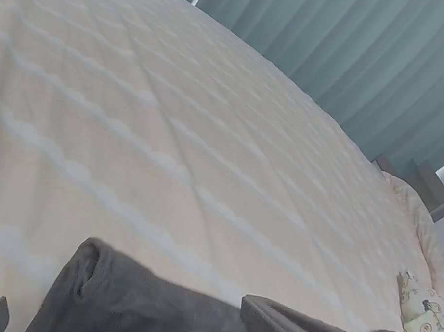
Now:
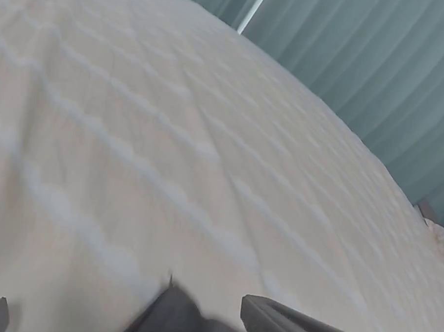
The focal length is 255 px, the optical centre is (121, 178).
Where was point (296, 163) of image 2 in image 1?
[234, 111]
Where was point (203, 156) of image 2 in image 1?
[144, 102]
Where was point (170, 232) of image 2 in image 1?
[115, 152]
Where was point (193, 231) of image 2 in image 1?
[134, 152]
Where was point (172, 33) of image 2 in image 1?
[123, 6]
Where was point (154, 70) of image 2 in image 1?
[104, 38]
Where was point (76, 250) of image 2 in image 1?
[43, 162]
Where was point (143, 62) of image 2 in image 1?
[95, 32]
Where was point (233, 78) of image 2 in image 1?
[179, 43]
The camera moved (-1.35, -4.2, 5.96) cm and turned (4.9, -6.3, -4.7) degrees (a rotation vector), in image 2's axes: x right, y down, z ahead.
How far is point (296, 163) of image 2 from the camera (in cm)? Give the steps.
In image 1: (234, 111)
Lens distortion: too large to triangulate
Depth by eye ≈ 33.4 cm
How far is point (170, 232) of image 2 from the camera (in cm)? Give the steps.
In image 1: (115, 152)
Lens distortion: small
With the camera's turn undone = (115, 152) rotated by (-4.9, 6.3, 4.7) degrees = (144, 175)
Parallax in y = 175 − 232 = -57 px
Pixels from centre = 175 − 178 = -3 px
Depth = (focal length × move down − pixels from centre × move ahead) ÷ parallax = (255 × (-4.2) − (-3) × 5.96) ÷ (-57) = (-1071 − (-17.88)) ÷ (-57) = -1053.12 ÷ (-57) = 18.5 cm
